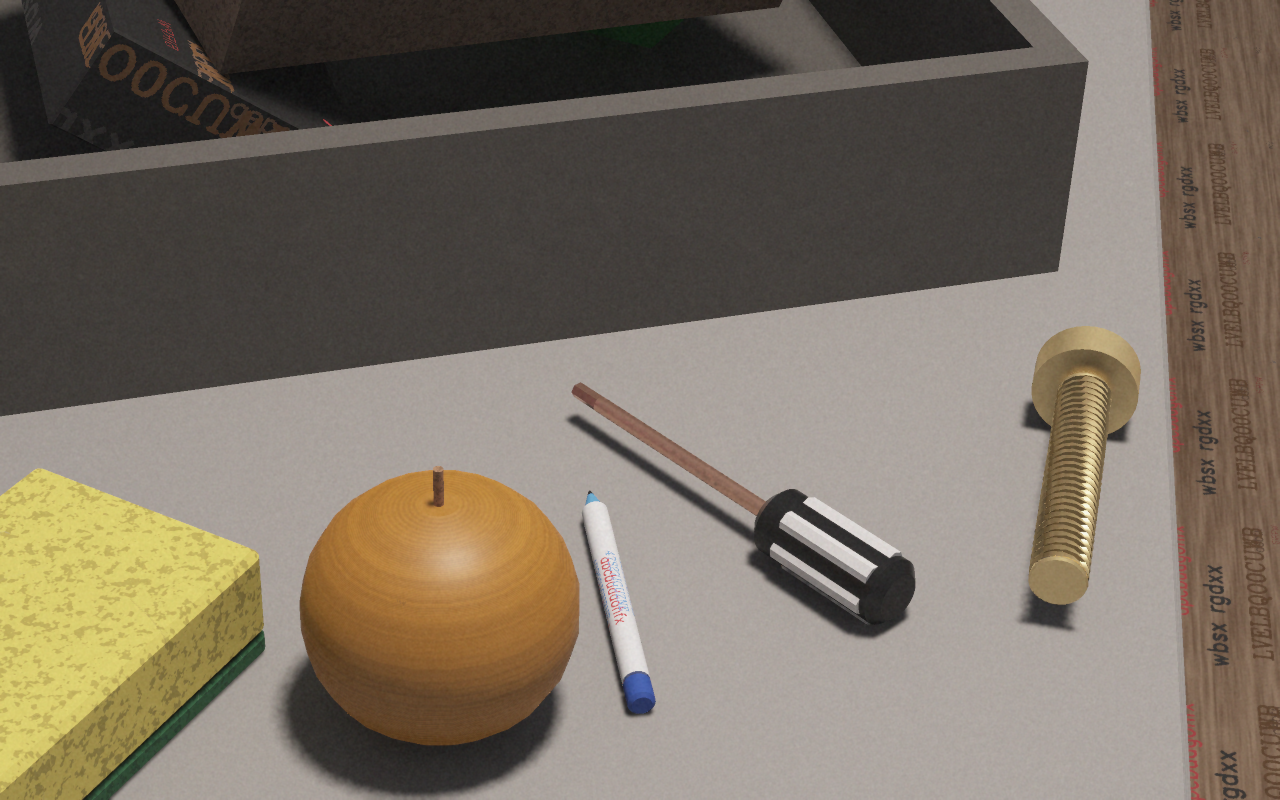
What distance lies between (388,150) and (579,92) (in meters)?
0.191

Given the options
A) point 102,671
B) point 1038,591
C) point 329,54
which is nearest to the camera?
point 102,671

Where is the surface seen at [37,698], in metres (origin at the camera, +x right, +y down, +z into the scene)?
(-0.138, 0.068, 0.577)

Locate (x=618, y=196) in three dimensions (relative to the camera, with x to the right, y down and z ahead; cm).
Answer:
(-0.6, -6.0, 74.4)

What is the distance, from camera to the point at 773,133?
74.7 centimetres

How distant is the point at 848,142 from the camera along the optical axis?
2.483ft

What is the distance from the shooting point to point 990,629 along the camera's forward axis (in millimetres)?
658

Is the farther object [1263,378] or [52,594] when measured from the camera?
[1263,378]

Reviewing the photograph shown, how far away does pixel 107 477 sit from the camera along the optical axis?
2.301 feet

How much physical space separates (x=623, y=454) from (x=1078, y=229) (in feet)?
0.658

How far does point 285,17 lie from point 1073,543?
0.288m

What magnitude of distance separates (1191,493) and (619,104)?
1.444 meters

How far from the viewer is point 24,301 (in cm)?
70.6

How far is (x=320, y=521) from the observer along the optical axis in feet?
2.257

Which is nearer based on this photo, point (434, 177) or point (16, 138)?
point (434, 177)

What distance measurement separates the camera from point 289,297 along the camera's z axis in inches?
28.74

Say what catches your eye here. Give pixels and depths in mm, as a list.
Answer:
- screwdriver (796, 531): 661 mm

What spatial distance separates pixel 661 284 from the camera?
766mm
